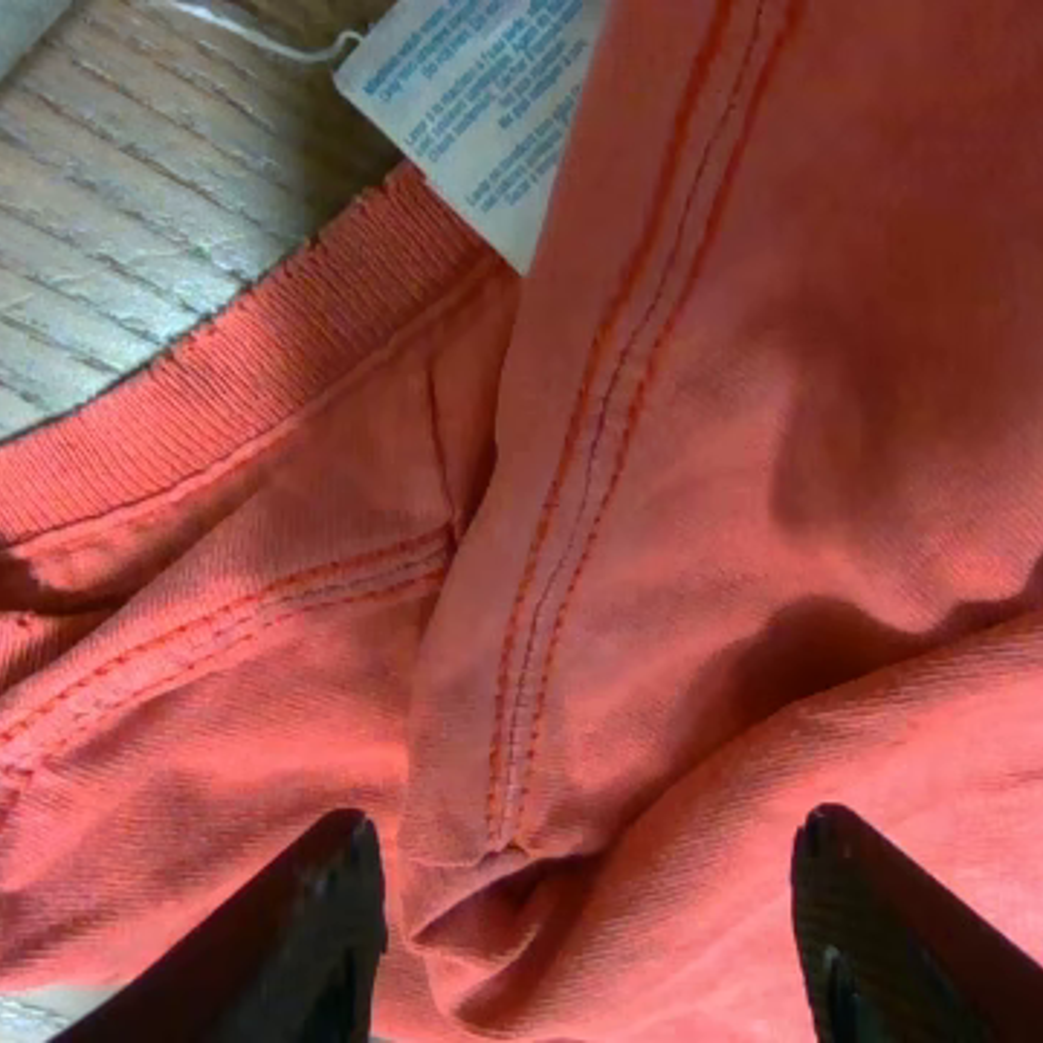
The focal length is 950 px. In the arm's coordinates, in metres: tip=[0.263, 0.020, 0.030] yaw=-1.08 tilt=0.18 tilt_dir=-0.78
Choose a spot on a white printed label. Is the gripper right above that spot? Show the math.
White printed label: pixel (470, 102)
Where the gripper would land: (544, 688)
Gap right in the image ≈ -0.007 m
Gap up in the image ≈ 0.070 m
Image right, in the arm's axes = (cos(yaw), sin(yaw)) = (cos(-1.08), sin(-1.08)) = (0.471, -0.882)
Image up, in the arm's axes = (-sin(yaw), cos(yaw)) = (0.882, 0.471)
Move = gap right × image right + gap up × image up = -0.007 × (0.471, -0.882) + 0.070 × (0.882, 0.471) = (0.058, 0.039) m
Target = tip + move = (0.263, 0.020) + (0.058, 0.039) = (0.321, 0.059) m
Distance to move = √(0.058² + 0.039²) = 0.070 m
Lined up (within 0.02 m)? 0.070 ≥ 0.02, so no
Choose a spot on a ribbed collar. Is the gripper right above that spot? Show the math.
Ribbed collar: pixel (94, 467)
Where the gripper would land: (544, 688)
Gap right in the image ≈ -0.054 m
Gap up in the image ≈ 0.028 m
Image right, in the arm's axes = (cos(yaw), sin(yaw)) = (cos(-1.08), sin(-1.08)) = (0.471, -0.882)
Image up, in the arm's axes = (-sin(yaw), cos(yaw)) = (0.882, 0.471)
Move = gap right × image right + gap up × image up = -0.054 × (0.471, -0.882) + 0.028 × (0.882, 0.471) = (-0.001, 0.061) m
Target = tip + move = (0.263, 0.020) + (-0.001, 0.061) = (0.262, 0.081) m
Distance to move = √((-0.001)² + 0.061²) = 0.061 m
Lined up (within 0.02 m)? 0.061 ≥ 0.02, so no
